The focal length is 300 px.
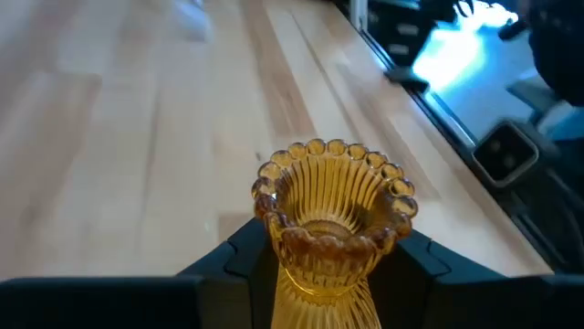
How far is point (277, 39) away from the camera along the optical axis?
0.399 meters

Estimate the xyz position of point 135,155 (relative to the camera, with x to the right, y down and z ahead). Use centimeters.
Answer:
(-11.3, -0.8, 21.0)

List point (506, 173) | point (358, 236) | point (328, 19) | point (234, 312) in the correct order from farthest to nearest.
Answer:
point (328, 19) → point (506, 173) → point (358, 236) → point (234, 312)

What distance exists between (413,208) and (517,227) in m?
0.234

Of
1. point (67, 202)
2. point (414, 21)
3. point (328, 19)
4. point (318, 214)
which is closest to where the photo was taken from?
point (318, 214)

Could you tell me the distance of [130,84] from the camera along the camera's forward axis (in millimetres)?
263

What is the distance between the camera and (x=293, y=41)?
0.408 metres

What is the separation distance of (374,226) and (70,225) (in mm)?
170

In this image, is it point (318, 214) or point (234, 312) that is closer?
point (234, 312)

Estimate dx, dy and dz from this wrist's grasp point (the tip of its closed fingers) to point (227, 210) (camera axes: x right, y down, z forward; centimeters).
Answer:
(-5.4, 0.9, 8.6)

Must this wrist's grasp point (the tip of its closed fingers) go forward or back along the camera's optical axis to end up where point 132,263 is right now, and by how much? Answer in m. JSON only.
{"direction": "forward", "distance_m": 0.049}

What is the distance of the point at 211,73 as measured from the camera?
11.98 inches

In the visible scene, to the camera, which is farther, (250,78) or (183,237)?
(250,78)

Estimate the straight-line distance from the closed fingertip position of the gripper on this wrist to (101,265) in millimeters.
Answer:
125

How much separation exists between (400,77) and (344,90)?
0.093 metres

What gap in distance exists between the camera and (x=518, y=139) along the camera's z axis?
24.4cm

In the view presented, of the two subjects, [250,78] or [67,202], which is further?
[250,78]

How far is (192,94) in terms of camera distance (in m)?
0.273

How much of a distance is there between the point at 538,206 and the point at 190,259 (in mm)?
279

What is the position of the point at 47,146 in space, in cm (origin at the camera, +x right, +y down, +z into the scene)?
(-16.7, -1.4, 19.8)

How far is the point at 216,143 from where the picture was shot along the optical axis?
0.776 feet

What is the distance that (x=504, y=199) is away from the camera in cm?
26.1

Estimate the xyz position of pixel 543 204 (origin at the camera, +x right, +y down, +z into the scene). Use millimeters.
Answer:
(208, 31, 243)

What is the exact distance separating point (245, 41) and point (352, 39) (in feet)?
0.592

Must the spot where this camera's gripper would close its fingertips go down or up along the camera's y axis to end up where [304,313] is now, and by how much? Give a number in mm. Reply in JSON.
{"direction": "down", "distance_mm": 30}

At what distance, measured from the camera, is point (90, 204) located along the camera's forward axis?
0.177m

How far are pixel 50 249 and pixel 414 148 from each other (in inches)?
11.51
